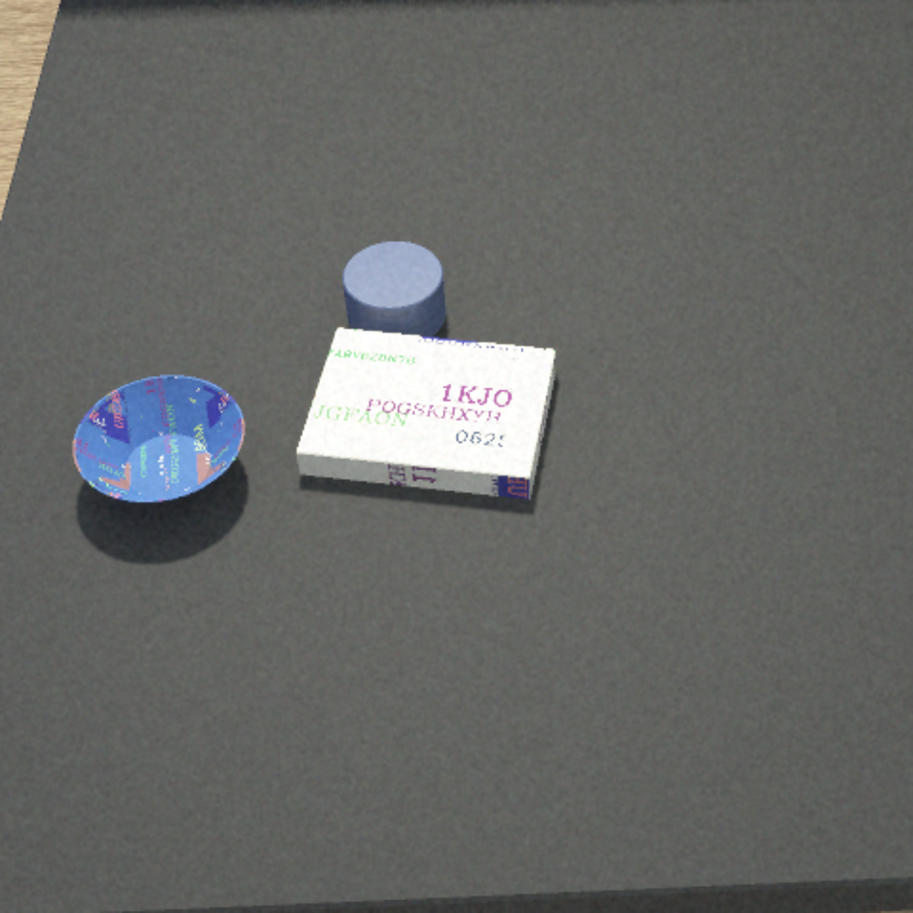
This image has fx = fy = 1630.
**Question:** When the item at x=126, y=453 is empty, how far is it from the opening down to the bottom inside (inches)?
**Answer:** 0.9

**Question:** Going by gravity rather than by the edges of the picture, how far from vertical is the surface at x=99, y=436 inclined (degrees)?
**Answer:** 41

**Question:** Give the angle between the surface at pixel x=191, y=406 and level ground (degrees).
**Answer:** 48

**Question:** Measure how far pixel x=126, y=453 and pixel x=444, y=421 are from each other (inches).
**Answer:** 6.6

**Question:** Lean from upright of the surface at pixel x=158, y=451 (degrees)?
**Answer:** 90

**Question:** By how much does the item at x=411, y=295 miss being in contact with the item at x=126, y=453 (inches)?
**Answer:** 3.6

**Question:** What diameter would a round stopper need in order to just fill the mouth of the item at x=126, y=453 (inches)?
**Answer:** 3.3

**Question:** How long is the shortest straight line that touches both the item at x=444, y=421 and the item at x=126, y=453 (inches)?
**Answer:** 1.1

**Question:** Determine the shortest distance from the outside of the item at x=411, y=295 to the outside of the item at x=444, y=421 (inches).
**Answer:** 0.2

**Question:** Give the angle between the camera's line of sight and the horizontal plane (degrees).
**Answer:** 49

